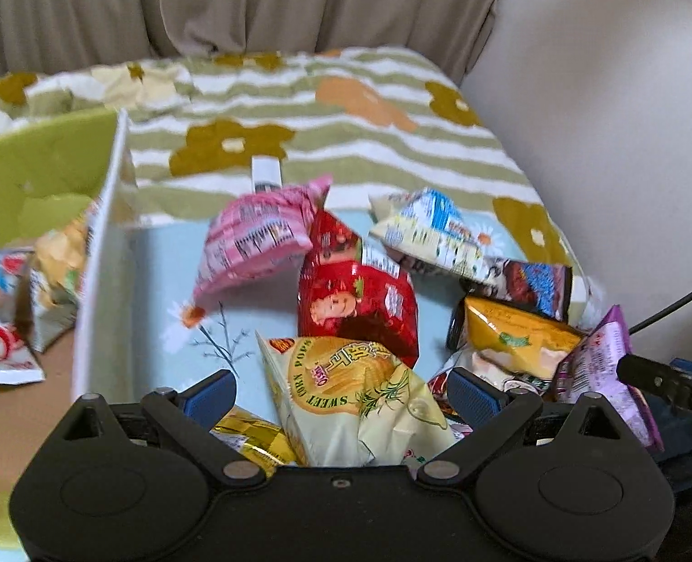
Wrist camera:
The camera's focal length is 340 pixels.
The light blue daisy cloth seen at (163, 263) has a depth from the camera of 279mm.
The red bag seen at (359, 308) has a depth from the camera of 195mm.
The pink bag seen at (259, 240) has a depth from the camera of 219mm.
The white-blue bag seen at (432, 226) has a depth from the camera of 283mm.
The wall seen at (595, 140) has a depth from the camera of 684mm.
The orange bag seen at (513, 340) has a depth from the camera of 210mm.
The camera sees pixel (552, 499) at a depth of 42mm.
